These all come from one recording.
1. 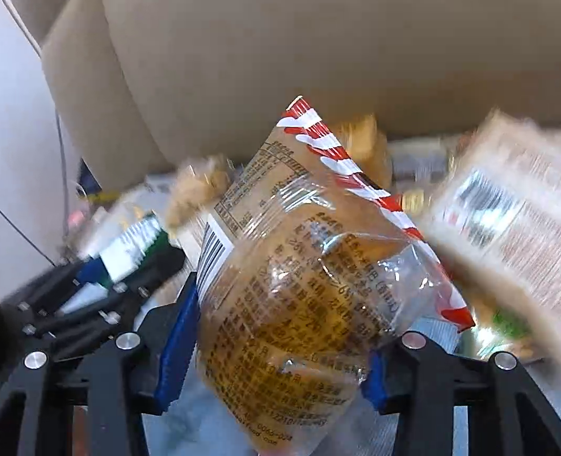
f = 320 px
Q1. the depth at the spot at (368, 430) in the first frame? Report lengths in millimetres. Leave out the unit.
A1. 125

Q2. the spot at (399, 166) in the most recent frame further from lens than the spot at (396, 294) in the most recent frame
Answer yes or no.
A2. Yes.

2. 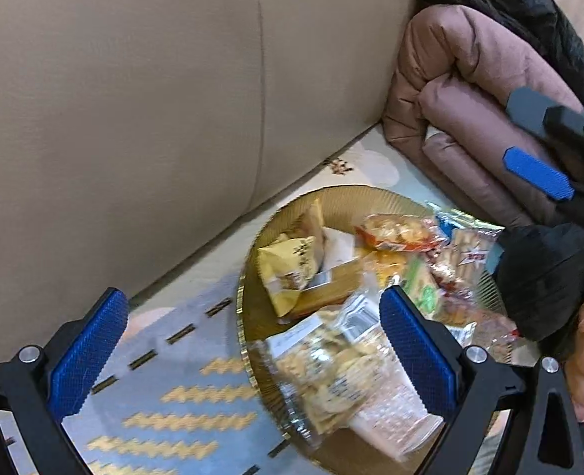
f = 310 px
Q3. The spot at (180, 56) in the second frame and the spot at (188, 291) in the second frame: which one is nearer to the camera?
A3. spot at (180, 56) in the second frame

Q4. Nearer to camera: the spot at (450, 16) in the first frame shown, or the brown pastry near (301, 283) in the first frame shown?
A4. brown pastry near (301, 283) in the first frame shown

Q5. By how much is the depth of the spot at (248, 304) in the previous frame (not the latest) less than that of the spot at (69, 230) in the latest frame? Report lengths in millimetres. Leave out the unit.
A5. 69

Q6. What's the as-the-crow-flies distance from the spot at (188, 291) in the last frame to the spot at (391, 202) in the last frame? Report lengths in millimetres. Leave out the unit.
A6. 206

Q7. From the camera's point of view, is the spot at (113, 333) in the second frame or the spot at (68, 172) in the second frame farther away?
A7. spot at (68, 172) in the second frame

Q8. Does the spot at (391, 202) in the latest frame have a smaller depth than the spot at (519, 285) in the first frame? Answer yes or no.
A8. No.

